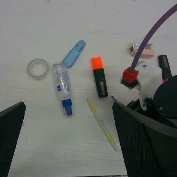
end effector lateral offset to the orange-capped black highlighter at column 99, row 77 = right 70 mm
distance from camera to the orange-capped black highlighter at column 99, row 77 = 370 mm
